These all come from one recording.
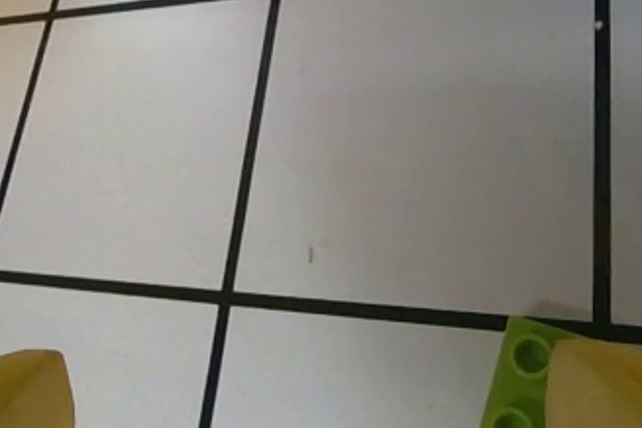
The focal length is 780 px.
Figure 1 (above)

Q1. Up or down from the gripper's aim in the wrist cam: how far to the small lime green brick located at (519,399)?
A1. Jog 0.060 m down.

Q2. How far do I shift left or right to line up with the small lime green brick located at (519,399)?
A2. Something like 0.048 m to the right.

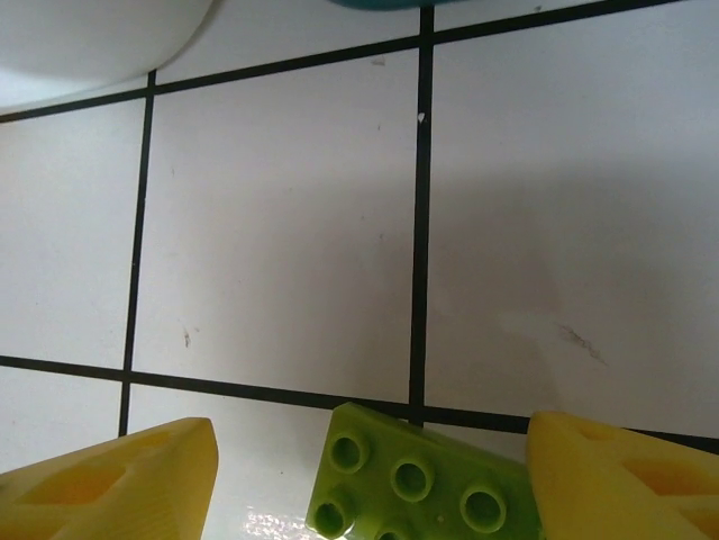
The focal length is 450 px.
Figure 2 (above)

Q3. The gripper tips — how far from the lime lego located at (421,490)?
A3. Estimated at 0.018 m.

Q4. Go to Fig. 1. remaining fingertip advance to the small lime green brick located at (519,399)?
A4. Estimated 0.053 m.

